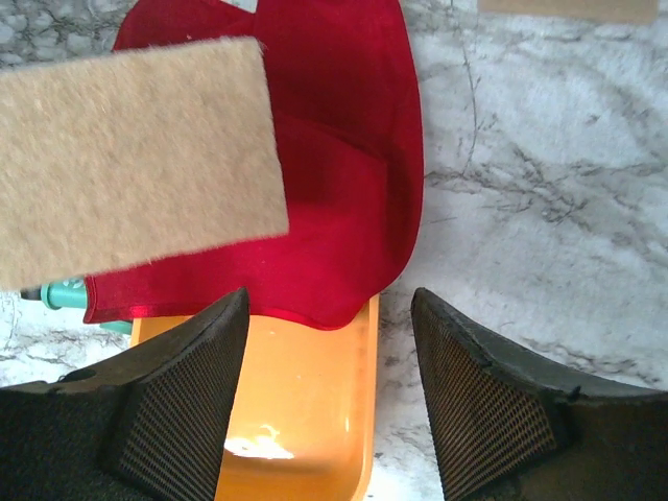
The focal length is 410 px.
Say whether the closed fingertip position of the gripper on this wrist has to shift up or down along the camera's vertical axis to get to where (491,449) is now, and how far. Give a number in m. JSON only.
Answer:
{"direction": "down", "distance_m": 0.019}

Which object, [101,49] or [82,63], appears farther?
[101,49]

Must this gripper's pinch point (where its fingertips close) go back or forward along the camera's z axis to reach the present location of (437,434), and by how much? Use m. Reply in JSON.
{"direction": "back", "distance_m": 0.032}

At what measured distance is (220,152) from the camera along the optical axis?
0.179 metres

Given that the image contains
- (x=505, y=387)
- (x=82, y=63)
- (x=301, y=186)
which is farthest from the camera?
(x=301, y=186)

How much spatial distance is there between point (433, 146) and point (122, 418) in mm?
332

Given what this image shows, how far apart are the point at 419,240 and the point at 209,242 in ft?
0.628

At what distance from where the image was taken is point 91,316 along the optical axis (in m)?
0.293

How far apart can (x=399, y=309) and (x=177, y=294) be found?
0.551 ft

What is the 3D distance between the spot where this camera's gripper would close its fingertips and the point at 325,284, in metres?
0.135

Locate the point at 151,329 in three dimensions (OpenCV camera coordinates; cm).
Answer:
(-13.2, 5.5, 29.2)

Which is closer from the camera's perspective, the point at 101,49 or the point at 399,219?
the point at 399,219

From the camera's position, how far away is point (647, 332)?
308mm

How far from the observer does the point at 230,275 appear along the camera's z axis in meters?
0.304

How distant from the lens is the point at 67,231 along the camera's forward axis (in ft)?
0.601

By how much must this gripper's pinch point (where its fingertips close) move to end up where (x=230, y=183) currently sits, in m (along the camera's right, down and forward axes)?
(-0.042, -0.050, 0.036)

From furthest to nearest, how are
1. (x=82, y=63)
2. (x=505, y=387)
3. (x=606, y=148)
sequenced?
(x=606, y=148), (x=82, y=63), (x=505, y=387)

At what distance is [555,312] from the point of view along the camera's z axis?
12.46 inches

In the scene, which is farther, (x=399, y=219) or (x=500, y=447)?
(x=399, y=219)

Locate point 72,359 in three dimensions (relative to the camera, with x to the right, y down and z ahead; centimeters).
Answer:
(-22.3, 9.0, 34.3)

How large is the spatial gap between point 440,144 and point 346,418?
237mm

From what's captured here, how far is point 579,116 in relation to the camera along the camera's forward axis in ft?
1.129

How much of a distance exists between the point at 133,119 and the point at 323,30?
245 millimetres

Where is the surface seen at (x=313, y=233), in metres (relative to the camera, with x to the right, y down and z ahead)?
(-0.016, -0.014, 0.284)

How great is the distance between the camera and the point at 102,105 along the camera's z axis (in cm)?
16.2

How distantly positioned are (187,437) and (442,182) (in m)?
0.299

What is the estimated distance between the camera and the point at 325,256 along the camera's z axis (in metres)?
0.282
